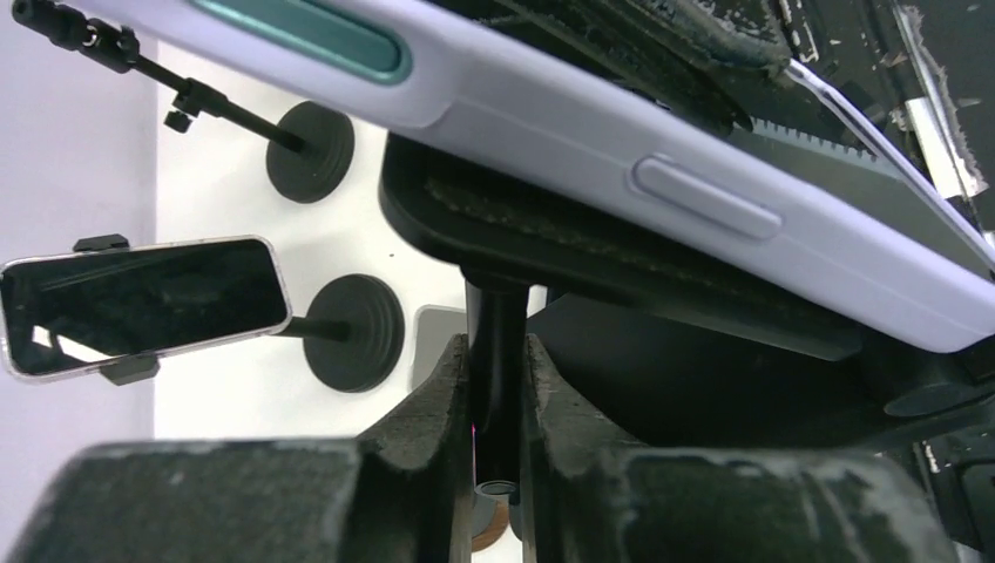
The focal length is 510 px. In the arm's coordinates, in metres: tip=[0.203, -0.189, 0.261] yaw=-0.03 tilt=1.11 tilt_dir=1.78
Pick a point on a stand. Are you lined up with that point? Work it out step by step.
Stand: at (350, 329)
Where the gripper would land, going straight down: (654, 358)
Error right in the picture ≈ -0.269 m
Error up in the picture ≈ 0.032 m
Picture right, in the arm's axes = (cos(yaw), sin(yaw)) = (cos(-0.03), sin(-0.03)) = (1.000, -0.030)
Picture up, in the arm's axes = (-sin(yaw), cos(yaw)) = (0.030, 1.000)
Move = error right × picture right + error up × picture up = -0.269 × (1.000, -0.030) + 0.032 × (0.030, 1.000) = (-0.268, 0.040) m
Target = tip + move = (0.203, -0.189) + (-0.268, 0.040) = (-0.065, -0.149) m
Distance to move = √((-0.268)² + 0.040²) = 0.271 m
Lined up (within 0.02 m)? 0.271 ≥ 0.02, so no
